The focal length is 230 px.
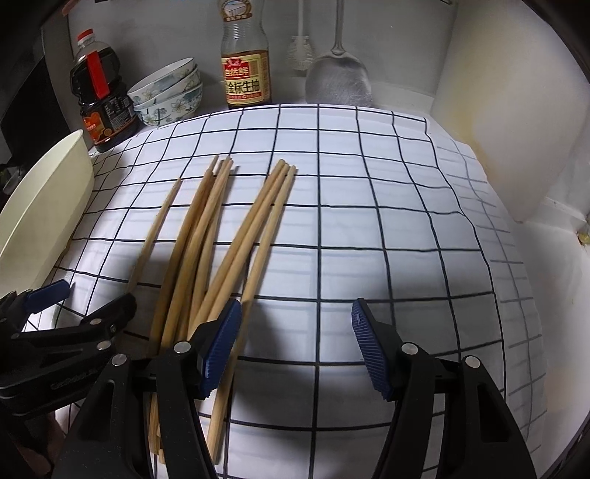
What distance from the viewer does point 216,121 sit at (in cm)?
23.9

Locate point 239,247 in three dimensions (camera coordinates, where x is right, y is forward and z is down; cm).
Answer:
(-4.0, 15.4, -0.3)

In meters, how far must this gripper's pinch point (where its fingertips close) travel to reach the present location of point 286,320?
0.008

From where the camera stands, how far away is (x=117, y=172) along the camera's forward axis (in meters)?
0.223

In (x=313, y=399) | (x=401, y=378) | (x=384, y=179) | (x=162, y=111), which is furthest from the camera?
(x=162, y=111)

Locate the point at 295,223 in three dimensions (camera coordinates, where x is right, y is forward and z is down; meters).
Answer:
(-0.001, 0.169, -0.021)

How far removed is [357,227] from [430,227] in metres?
0.064

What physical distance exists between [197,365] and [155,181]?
0.216 m

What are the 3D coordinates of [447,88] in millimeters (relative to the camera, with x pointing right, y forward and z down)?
(256, 243, -276)

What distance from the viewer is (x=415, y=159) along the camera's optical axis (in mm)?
217

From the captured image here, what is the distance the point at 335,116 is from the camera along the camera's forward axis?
0.776ft

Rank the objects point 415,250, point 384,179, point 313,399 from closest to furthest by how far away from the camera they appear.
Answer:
1. point 313,399
2. point 415,250
3. point 384,179

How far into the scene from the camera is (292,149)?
0.222 m

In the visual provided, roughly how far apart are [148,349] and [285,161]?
19.9 cm

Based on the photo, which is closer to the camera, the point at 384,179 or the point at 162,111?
the point at 384,179

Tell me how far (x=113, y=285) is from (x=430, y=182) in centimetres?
30.8

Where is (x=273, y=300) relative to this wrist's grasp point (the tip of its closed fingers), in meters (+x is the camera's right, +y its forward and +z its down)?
(-0.015, 0.008, -0.006)

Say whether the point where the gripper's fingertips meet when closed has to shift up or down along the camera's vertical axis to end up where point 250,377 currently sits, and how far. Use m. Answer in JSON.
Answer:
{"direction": "down", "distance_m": 0.034}

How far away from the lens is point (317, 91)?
245 millimetres

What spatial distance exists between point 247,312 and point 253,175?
0.425 ft

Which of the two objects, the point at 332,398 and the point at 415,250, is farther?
the point at 415,250

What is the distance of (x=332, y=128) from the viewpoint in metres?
0.233

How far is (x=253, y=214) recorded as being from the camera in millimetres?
170

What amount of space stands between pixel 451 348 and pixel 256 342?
124mm

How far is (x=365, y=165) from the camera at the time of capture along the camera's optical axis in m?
0.208

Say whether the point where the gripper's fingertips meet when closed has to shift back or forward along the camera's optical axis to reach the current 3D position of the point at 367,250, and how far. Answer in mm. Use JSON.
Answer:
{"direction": "forward", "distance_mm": 26}

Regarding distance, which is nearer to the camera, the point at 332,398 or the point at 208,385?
the point at 208,385
